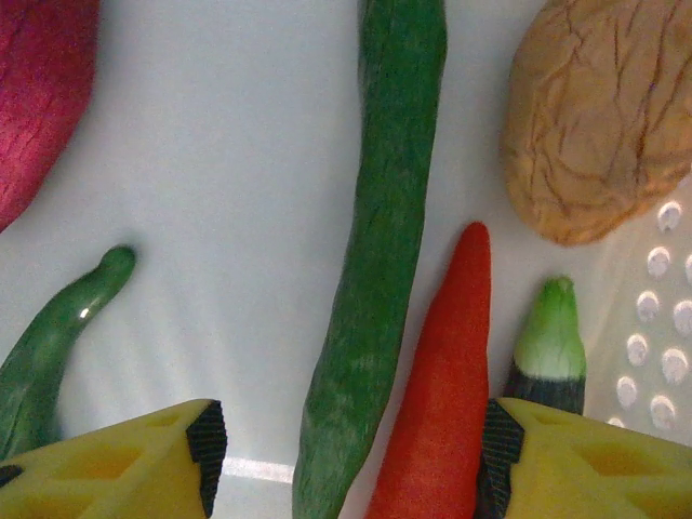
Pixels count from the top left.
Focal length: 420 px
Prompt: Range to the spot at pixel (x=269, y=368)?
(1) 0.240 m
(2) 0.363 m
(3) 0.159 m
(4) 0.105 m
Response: (3) 0.159 m

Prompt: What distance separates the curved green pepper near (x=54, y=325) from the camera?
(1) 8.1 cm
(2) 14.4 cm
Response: (2) 14.4 cm

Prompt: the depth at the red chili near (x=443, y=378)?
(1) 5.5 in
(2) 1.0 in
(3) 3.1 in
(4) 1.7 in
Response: (1) 5.5 in

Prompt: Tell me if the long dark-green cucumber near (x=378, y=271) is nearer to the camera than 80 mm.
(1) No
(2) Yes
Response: (1) No

